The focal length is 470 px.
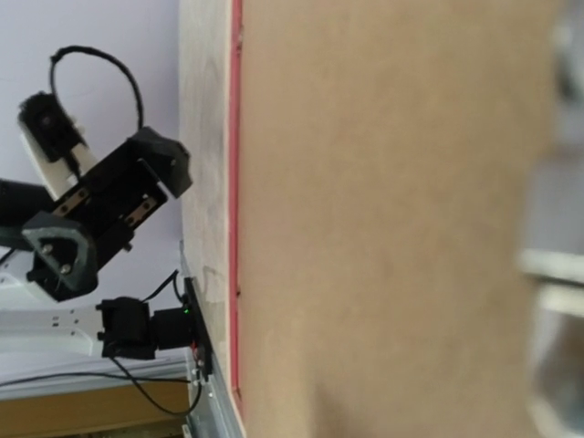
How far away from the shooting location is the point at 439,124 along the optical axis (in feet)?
0.39

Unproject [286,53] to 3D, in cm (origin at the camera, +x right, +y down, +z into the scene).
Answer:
(0.0, -8.2, 22.1)

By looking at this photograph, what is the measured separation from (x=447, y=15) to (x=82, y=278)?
314 mm

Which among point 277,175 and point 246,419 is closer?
point 277,175

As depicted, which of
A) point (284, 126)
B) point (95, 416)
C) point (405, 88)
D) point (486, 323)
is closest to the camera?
point (486, 323)

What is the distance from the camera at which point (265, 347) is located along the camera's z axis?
0.31 m

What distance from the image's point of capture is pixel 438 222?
124 millimetres

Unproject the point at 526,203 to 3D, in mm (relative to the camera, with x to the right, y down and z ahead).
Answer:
(51, -3, 94)

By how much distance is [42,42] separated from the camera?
0.66 m

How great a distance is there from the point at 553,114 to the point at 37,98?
354 mm

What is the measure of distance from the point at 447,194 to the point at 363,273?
2.22 inches

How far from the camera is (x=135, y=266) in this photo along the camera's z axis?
2.910 ft

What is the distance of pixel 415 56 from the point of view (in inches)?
4.93

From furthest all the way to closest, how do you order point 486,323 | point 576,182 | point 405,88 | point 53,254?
point 53,254 > point 405,88 > point 486,323 > point 576,182

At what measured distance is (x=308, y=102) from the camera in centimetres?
20.2

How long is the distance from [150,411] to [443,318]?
6.058 ft

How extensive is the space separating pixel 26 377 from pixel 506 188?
40.82 inches

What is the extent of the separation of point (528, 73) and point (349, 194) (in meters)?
0.09

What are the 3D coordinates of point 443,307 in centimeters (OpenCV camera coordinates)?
(4.3, 2.4, 12.4)

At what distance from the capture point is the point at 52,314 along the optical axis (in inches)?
23.66

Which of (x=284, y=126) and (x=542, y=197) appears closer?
(x=542, y=197)

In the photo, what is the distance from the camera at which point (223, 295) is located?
48.6 centimetres

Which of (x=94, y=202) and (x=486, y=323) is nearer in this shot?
(x=486, y=323)
